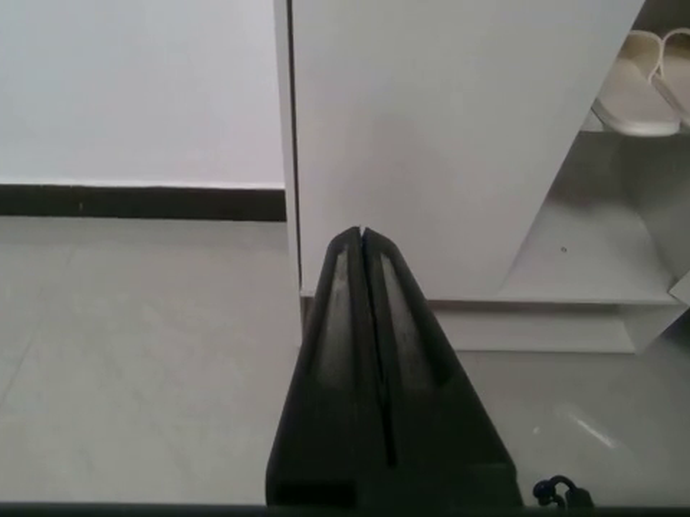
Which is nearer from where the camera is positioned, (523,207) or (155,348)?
(523,207)

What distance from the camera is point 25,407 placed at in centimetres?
61.9

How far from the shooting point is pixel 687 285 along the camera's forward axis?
58.6 cm

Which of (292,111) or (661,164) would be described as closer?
(292,111)

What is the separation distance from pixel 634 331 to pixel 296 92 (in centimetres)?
63.2

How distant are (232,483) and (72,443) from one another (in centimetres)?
22.0

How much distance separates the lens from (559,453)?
0.635 metres

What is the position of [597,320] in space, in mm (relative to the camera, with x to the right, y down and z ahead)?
(385, 96, 734)

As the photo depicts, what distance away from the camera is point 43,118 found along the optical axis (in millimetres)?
686

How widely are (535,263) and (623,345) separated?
234 mm

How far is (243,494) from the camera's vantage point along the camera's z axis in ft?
1.860

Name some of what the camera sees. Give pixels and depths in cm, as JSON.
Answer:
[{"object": "floor", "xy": [81, 358], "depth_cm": 66.6}]

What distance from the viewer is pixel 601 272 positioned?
2.065 ft

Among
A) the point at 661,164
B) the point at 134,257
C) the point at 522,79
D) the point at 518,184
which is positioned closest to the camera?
the point at 522,79

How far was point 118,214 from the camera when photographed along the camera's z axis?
809mm

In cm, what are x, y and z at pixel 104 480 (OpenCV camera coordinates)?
(-30.3, 27.9, 57.0)

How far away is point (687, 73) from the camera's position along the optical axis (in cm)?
53.6

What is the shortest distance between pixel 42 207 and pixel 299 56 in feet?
2.179
